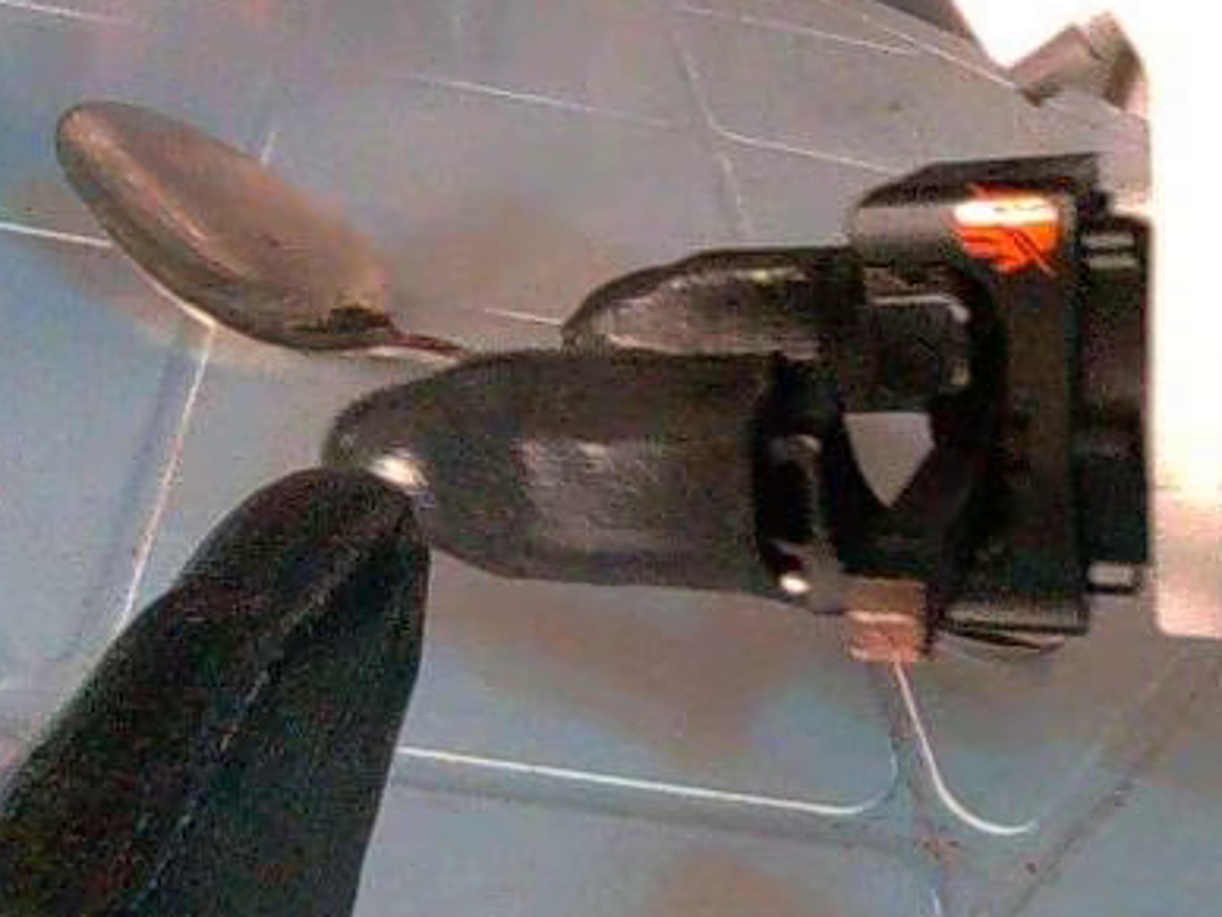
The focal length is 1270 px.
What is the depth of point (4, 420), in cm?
19.3
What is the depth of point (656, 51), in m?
0.382
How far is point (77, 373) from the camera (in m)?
0.205
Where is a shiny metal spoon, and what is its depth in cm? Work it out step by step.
Position in the image: (237, 247)
Opposite edges: (61, 123), (398, 355)
Size in pixels = sqrt((398 - 61)**2 + (355 - 123)**2) = 409 px
True size ~ 6.9 cm
Depth = focal length * true size / size in pixels = 1270 * 6.9 / 409 = 21.4 cm
